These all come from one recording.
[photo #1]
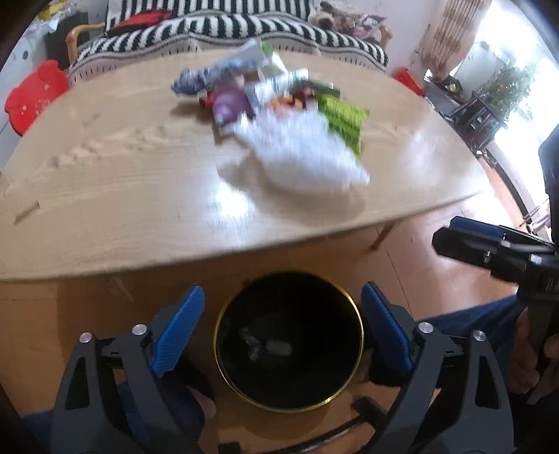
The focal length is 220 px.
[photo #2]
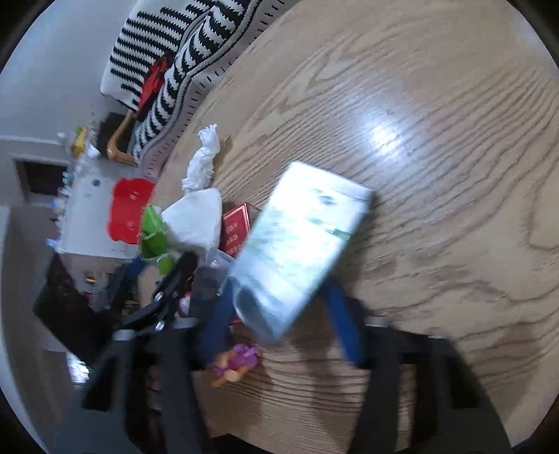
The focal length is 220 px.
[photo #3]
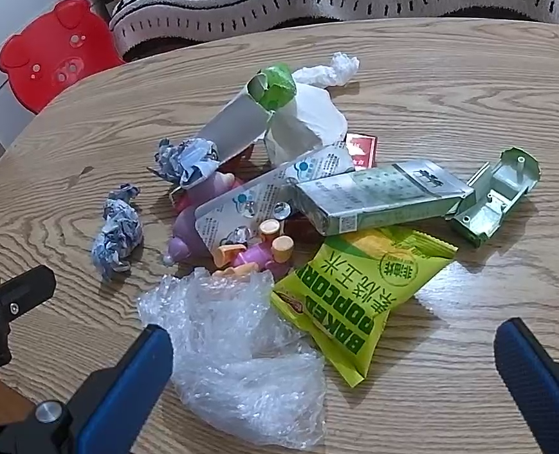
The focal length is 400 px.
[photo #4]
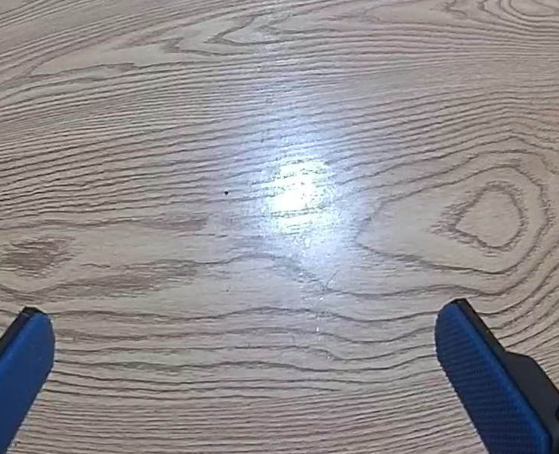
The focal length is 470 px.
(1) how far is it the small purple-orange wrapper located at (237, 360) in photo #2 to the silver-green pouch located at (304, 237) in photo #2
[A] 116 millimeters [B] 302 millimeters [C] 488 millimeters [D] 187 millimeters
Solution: A
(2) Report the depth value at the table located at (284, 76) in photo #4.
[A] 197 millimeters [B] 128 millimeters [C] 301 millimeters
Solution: C
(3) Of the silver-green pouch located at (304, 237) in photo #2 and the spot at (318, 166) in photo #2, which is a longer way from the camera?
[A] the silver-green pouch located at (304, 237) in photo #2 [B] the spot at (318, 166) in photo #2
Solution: B
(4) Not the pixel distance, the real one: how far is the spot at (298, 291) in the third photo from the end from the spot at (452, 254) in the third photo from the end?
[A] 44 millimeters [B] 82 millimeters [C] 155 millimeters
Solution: B
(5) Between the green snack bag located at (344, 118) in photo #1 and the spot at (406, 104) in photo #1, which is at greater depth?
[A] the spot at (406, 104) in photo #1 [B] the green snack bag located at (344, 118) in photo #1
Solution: A
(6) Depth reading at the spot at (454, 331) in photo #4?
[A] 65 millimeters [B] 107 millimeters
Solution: B
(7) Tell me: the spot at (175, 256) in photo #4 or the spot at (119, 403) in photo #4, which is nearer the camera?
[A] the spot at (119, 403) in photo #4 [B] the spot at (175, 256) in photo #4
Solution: A
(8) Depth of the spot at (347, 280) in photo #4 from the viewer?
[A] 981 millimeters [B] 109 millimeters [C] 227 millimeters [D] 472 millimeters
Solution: C
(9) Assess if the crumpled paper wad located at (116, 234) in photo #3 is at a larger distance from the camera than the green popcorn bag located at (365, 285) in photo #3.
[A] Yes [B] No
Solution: A
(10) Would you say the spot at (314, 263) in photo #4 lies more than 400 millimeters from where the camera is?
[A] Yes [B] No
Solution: B
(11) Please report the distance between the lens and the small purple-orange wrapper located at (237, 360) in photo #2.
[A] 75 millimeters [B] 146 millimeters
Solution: B
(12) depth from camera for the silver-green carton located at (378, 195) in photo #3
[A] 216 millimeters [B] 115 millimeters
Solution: A
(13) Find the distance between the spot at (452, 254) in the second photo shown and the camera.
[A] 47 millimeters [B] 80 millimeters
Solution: B
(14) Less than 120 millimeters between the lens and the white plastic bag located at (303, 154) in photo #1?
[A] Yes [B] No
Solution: B
